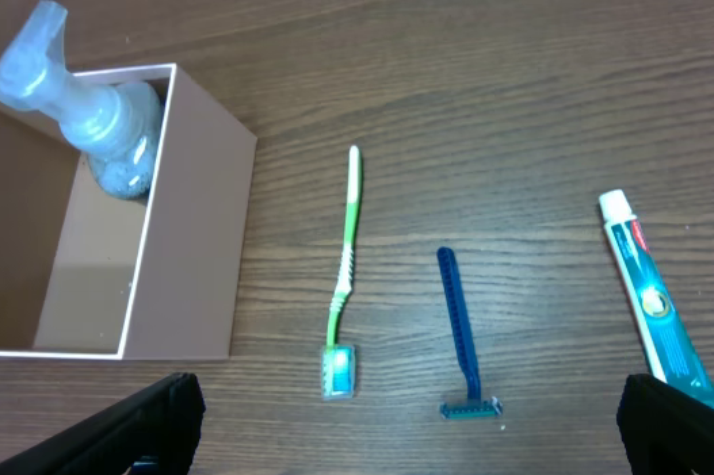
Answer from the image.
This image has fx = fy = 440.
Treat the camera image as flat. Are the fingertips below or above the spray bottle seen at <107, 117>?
Below.

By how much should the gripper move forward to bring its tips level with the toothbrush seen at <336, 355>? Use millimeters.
171 millimetres.

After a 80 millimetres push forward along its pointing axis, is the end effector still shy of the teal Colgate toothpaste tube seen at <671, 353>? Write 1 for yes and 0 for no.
1

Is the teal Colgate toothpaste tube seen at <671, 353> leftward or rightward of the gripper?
Right.

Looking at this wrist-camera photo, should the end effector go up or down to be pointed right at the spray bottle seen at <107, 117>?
Up.

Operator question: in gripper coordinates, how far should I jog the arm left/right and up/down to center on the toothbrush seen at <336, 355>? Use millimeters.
48 millimetres to the left and 128 millimetres down.

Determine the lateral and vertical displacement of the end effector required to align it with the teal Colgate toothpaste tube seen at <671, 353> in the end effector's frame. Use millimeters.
160 millimetres to the right and 101 millimetres down.

